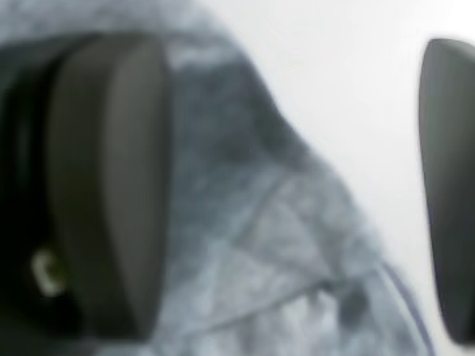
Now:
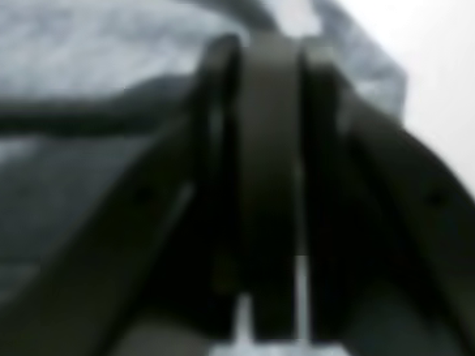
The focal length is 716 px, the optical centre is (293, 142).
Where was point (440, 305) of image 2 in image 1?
on the gripper
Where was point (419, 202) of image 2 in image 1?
on the gripper
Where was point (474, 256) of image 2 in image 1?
on the gripper
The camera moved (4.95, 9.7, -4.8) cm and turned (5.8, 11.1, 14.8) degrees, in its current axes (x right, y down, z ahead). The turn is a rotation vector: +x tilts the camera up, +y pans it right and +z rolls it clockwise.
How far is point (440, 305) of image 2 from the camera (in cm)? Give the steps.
Match in image 1: it moves with the camera, so can't triangulate
Depth ≈ 6.9 cm
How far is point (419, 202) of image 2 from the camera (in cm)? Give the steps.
Match in image 1: it moves with the camera, so can't triangulate
Depth ≈ 8.3 cm
